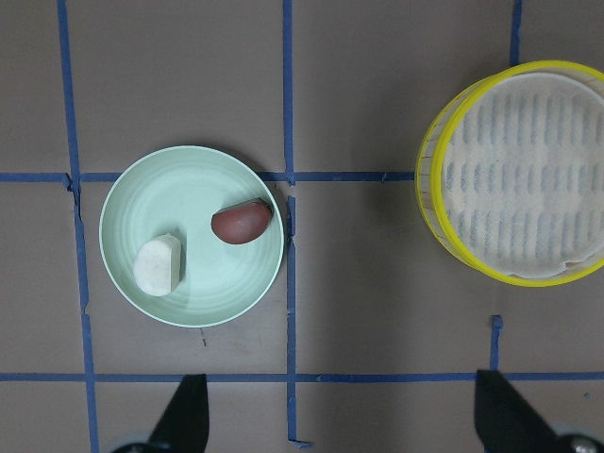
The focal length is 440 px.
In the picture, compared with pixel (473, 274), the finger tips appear lower.
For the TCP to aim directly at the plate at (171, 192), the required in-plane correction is 0.163 m left and 0.059 m up.
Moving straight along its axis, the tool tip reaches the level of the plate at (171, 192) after 0.332 m.
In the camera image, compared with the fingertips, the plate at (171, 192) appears higher.
